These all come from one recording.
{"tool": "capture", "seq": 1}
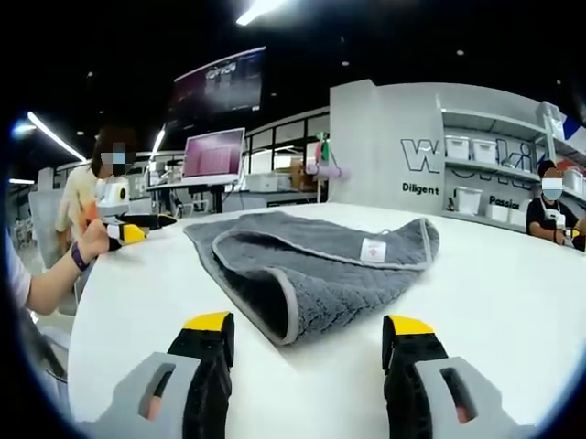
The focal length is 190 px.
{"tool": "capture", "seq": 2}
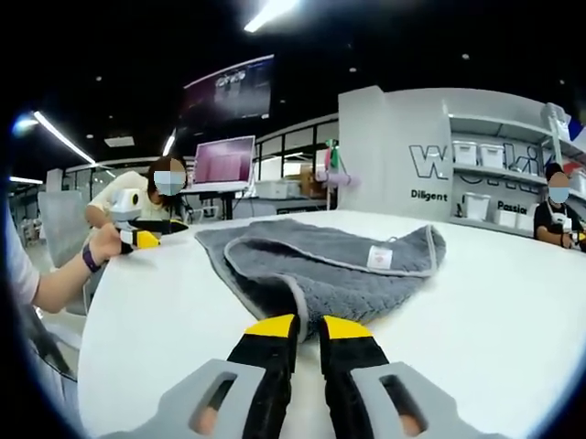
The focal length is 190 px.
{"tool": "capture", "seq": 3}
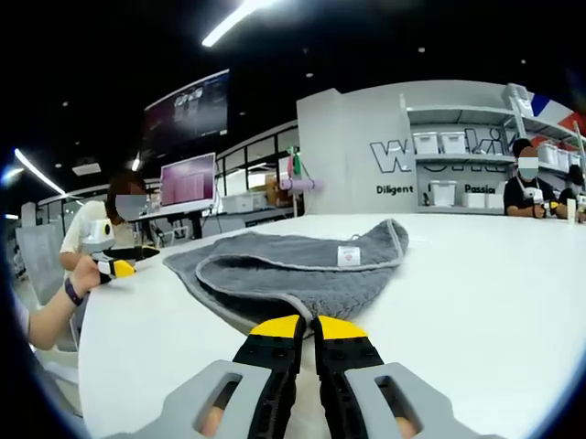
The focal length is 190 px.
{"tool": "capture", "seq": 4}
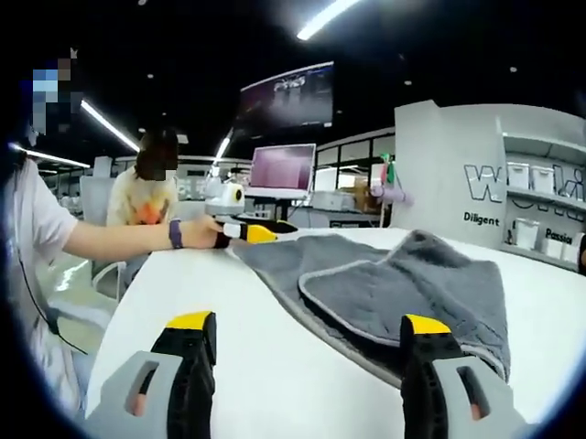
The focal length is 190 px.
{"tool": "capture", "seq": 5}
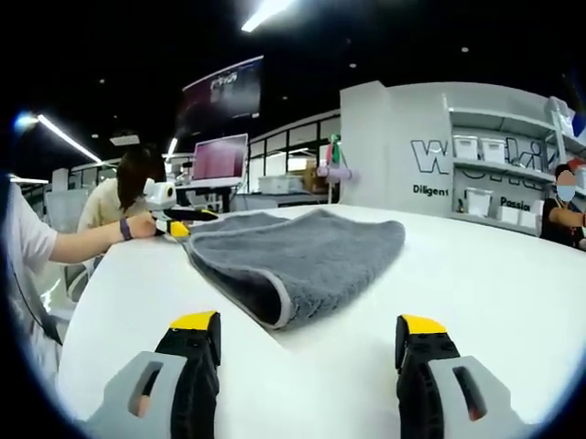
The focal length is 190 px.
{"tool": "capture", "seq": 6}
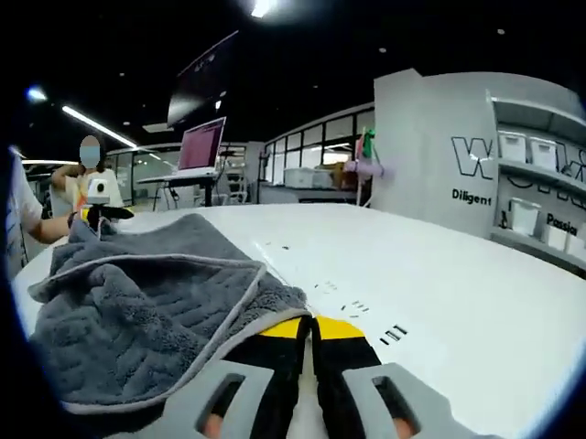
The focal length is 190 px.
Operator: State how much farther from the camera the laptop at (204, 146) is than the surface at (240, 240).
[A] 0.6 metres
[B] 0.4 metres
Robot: [B] 0.4 metres
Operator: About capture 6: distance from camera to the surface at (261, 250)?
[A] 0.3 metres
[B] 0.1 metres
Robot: [A] 0.3 metres
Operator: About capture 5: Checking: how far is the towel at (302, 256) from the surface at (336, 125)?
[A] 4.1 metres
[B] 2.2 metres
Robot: [A] 4.1 metres
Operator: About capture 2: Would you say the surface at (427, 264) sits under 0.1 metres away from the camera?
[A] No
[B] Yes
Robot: [A] No
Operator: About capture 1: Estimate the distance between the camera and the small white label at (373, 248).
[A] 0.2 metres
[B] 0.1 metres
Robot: [A] 0.2 metres
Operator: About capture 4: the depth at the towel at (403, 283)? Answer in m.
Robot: 0.2 metres.
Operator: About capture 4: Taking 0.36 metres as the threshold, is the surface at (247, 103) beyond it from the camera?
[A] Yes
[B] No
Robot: [A] Yes
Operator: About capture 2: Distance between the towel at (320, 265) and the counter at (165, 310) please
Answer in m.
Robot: 0.2 metres.
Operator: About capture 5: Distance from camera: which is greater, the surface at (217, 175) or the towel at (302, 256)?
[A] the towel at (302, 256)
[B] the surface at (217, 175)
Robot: [B] the surface at (217, 175)
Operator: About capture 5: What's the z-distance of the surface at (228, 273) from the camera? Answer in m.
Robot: 0.2 metres.
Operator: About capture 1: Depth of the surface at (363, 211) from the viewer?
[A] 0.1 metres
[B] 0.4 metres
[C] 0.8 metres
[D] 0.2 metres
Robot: [C] 0.8 metres
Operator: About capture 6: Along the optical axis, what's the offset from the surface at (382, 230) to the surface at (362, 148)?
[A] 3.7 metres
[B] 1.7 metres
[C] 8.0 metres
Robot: [B] 1.7 metres
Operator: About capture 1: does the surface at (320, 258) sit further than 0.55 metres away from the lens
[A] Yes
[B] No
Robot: [B] No
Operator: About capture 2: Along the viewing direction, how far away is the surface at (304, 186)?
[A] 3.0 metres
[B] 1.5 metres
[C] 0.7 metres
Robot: [A] 3.0 metres
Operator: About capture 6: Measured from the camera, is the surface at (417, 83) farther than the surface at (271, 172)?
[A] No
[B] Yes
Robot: [A] No
